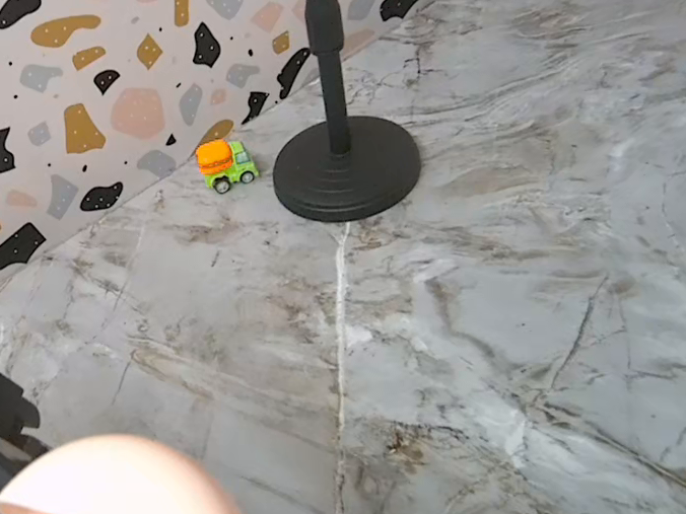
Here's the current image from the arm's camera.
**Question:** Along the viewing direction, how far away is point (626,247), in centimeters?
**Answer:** 51.5 centimeters

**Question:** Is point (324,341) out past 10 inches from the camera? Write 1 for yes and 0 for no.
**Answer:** 1

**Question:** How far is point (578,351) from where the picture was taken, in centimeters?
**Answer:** 46.3 centimeters

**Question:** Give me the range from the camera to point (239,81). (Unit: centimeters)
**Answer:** 73.2 centimeters

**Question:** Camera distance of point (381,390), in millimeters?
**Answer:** 452 millimeters

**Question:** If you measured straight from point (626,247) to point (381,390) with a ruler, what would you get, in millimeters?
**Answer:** 181 millimeters

